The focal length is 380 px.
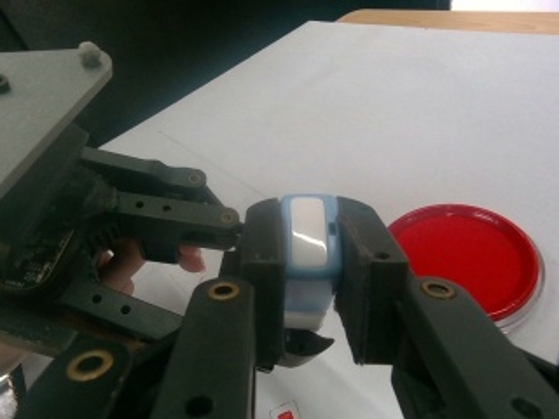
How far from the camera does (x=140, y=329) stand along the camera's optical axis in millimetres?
118

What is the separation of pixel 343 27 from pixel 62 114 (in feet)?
1.627

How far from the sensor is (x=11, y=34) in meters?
0.892

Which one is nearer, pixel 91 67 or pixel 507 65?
pixel 91 67

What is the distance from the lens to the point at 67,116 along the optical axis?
3.52 inches

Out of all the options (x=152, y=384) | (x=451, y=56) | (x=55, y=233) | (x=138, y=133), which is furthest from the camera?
(x=138, y=133)

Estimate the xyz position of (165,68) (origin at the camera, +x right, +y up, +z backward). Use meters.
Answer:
(-0.324, 0.398, -1.064)

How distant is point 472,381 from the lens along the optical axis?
50mm

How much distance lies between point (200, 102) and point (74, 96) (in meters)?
0.392

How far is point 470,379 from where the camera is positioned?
0.165 ft

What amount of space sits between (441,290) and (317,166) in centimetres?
24.2

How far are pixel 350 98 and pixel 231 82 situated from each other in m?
0.177

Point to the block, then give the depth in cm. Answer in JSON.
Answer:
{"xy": [306, 254], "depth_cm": 8.7}

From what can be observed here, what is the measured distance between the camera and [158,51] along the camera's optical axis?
1.031 meters

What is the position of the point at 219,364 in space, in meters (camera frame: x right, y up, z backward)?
(-0.008, -0.022, -0.053)

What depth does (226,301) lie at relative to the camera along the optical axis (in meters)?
0.066

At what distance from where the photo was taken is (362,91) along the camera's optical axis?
0.374 meters

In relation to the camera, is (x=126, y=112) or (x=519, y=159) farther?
(x=126, y=112)
